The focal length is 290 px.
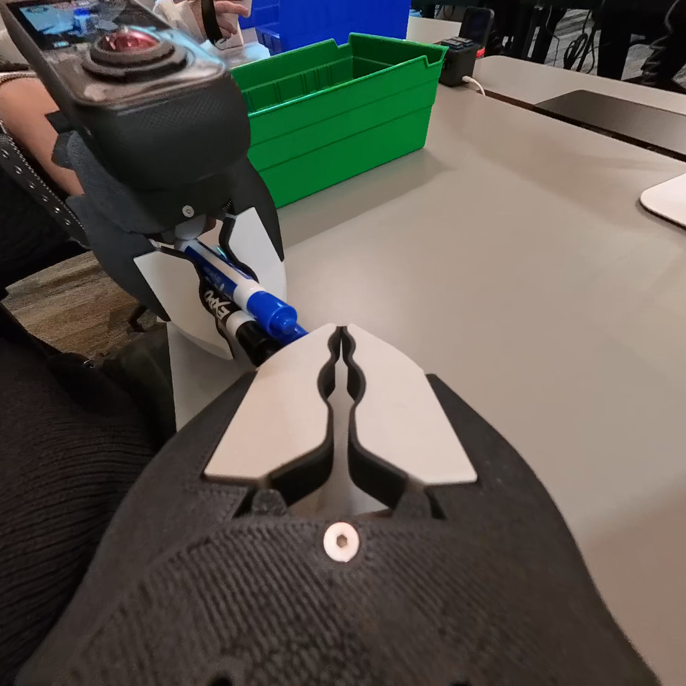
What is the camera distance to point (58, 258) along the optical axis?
0.941ft

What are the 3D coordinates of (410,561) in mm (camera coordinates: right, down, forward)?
(11, 37, 48)

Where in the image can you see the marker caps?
[284,321]

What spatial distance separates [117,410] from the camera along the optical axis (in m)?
0.231

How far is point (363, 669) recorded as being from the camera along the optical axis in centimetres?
3.8

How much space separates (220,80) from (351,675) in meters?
0.126

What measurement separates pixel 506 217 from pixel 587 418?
22.0 cm

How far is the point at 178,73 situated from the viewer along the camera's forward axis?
2.96 inches

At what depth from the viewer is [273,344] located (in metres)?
0.148

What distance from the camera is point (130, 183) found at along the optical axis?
0.083 meters

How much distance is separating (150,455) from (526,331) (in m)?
0.302

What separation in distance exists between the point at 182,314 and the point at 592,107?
63.2cm

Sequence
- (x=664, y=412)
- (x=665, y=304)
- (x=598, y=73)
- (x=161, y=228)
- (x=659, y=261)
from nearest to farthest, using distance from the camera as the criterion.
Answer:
1. (x=161, y=228)
2. (x=664, y=412)
3. (x=665, y=304)
4. (x=659, y=261)
5. (x=598, y=73)

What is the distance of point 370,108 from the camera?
0.335m

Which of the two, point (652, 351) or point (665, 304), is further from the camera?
point (665, 304)

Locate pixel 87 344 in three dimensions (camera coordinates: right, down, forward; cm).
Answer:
(-111.8, 0.5, 125.7)

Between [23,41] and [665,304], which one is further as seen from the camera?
[665,304]

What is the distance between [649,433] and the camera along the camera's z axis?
0.171 meters
